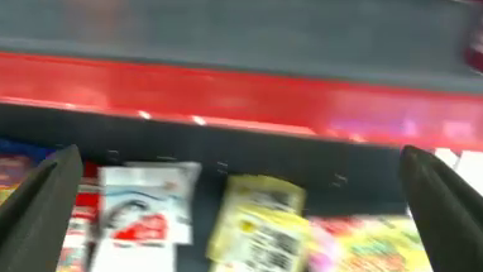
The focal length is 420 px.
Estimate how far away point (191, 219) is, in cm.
72.9
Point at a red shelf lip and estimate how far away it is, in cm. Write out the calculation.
Location: (262, 103)
Edge pixels: (204, 125), (210, 69)
Apparent span = √((210 − 204)² + (125 − 69)²) = 56 px
Physical span ≈ 4.0 cm
Depth = focal length × physical span ÷ apparent span = 420 × 4.0 ÷ 56 = 30.0 cm
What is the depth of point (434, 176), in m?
0.11
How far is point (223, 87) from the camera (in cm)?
30.1
